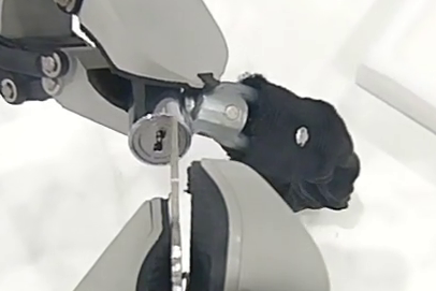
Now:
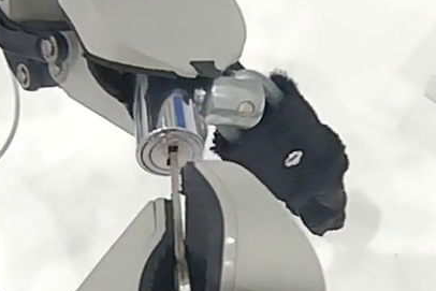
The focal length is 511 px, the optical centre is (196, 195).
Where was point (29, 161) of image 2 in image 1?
out of view
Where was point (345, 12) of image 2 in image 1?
[280, 9]
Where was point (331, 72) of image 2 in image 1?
[269, 66]
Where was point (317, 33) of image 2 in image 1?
[254, 30]
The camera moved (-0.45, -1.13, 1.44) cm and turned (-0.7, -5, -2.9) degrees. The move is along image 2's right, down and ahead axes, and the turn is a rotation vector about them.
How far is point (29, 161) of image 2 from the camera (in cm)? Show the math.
In image 1: out of view, so can't triangulate
Estimated depth ≈ 51.2 cm
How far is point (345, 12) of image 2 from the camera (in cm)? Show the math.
In image 1: (280, 9)
Lens distortion: small
With the camera's turn undone = (280, 9) rotated by (0.7, 5, 2.9) degrees = (337, 4)
Parallax in x = 337 - 345 = -8 px, too small to triangulate
Estimated depth ≈ 43.0 cm
